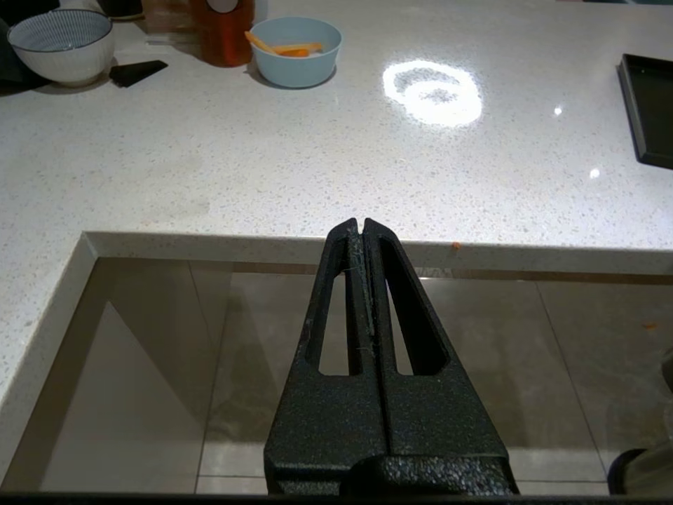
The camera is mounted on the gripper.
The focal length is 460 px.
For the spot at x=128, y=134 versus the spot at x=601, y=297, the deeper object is the spot at x=601, y=297.
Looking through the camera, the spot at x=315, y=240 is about 411 mm away.
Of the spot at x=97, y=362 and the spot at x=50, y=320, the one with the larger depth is the spot at x=97, y=362.
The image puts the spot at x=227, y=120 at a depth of 529 mm.
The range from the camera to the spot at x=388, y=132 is 531 mm.
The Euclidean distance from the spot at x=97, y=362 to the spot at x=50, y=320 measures 143 mm.
